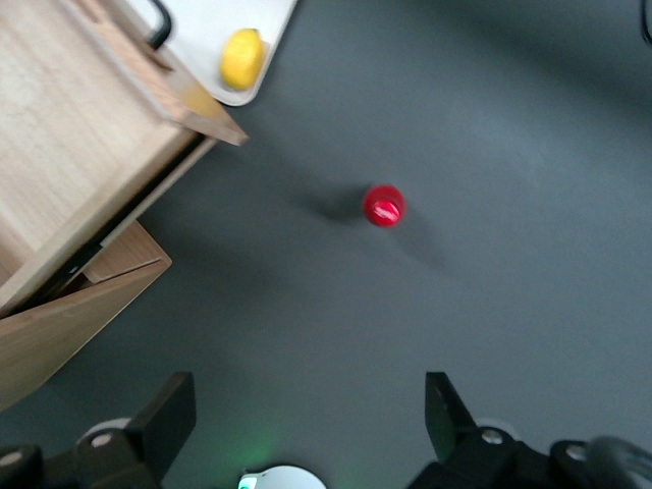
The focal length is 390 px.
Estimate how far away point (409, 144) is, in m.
0.570
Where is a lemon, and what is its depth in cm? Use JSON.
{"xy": [242, 53], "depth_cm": 52.2}
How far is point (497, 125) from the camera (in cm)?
55.3
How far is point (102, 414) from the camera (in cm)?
71.2
